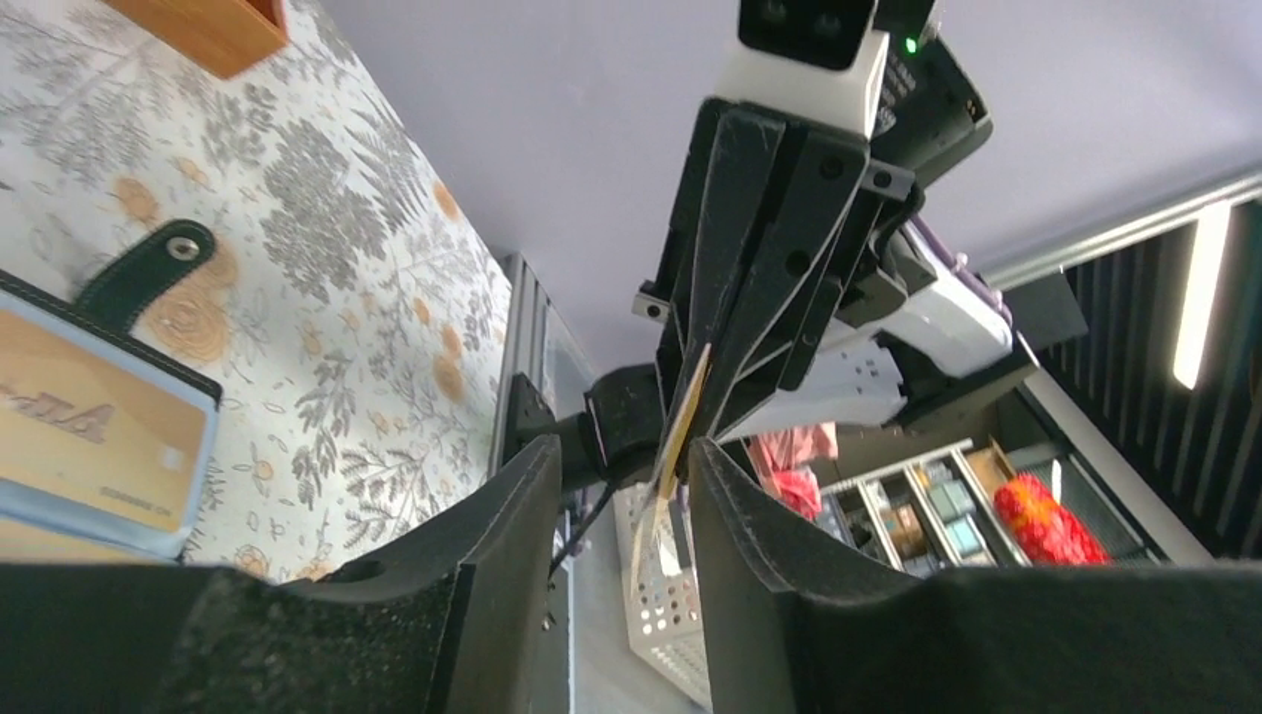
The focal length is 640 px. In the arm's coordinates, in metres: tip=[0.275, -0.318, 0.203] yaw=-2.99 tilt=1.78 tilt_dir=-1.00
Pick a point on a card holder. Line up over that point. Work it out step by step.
Card holder: at (107, 408)
Where the gripper would land: (25, 708)
Gap right in the picture ≈ -0.059 m (measured in the arm's xy plane; from this camera angle, the point appears right of the landing spot)
Gap up in the picture ≈ 0.070 m
Picture right, in the arm's axes = (cos(yaw), sin(yaw)) = (cos(-2.99), sin(-2.99)) = (-0.989, -0.151)
Picture up, in the arm's axes = (-sin(yaw), cos(yaw)) = (0.151, -0.989)
Move = gap right × picture right + gap up × picture up = -0.059 × (-0.989, -0.151) + 0.070 × (0.151, -0.989) = (0.069, -0.060) m
Goal = tip + move = (0.275, -0.318) + (0.069, -0.060) = (0.344, -0.378) m
Distance to move = √(0.069² + (-0.060)²) = 0.091 m
Lined up to begin with (within 0.02 m)? 0.091 ≥ 0.02, so no
